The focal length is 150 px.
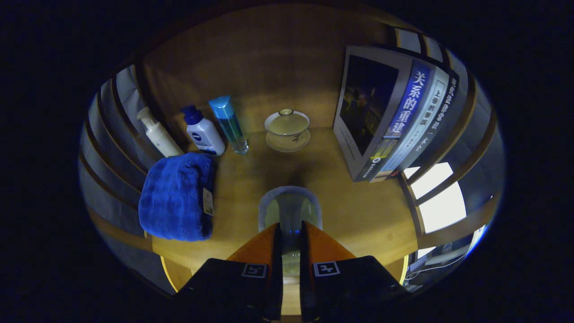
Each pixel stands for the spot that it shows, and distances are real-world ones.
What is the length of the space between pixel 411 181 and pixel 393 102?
18.3 cm

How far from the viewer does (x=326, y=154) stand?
0.298m

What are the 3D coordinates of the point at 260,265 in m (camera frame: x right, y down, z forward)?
(-0.016, 0.060, 0.060)

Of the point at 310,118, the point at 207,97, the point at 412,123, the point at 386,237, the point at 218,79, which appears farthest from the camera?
the point at 310,118

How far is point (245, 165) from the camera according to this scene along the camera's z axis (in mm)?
286

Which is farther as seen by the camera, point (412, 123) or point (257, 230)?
point (257, 230)

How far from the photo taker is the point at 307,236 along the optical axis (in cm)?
10.4

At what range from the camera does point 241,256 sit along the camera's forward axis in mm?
72

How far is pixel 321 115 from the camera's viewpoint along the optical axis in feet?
1.036

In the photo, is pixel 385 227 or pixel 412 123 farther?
pixel 385 227

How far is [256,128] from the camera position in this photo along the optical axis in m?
0.337

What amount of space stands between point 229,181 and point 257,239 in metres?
0.190

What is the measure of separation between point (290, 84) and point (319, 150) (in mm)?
166

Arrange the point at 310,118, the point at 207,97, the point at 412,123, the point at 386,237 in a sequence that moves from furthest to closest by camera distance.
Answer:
the point at 310,118, the point at 207,97, the point at 386,237, the point at 412,123

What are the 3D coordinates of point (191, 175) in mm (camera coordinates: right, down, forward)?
(-155, 14, 191)

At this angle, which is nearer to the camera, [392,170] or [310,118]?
[392,170]

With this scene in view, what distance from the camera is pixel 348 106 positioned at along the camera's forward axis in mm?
235

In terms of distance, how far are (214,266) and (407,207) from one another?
311 millimetres

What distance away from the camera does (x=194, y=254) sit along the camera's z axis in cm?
16.9

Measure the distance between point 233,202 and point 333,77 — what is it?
1.078 feet

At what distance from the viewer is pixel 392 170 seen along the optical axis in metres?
0.217

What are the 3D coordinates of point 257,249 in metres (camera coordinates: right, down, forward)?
(-0.023, 0.064, 0.084)

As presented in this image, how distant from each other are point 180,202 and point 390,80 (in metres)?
0.328
